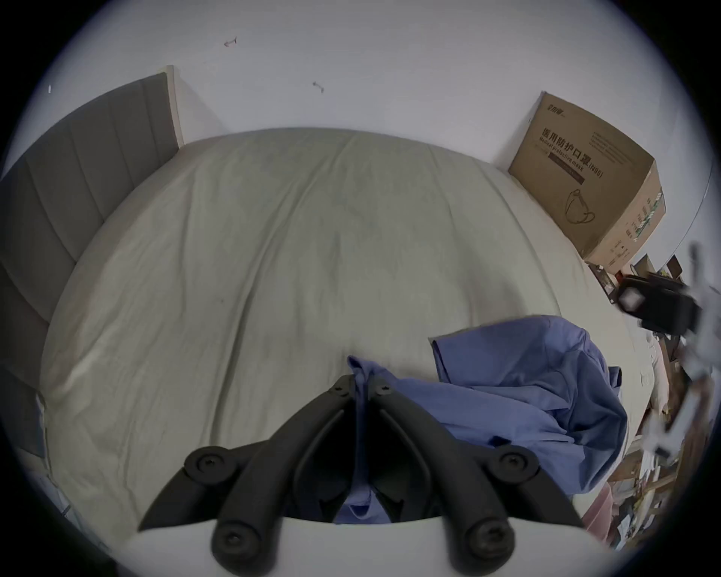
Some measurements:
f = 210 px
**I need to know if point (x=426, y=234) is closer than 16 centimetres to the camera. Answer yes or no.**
No

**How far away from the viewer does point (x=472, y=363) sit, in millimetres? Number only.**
204

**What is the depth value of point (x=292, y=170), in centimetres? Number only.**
39.2

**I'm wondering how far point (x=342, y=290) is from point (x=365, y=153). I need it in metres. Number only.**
0.447

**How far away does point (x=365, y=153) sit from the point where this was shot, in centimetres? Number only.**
49.7

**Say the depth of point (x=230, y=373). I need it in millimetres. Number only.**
167

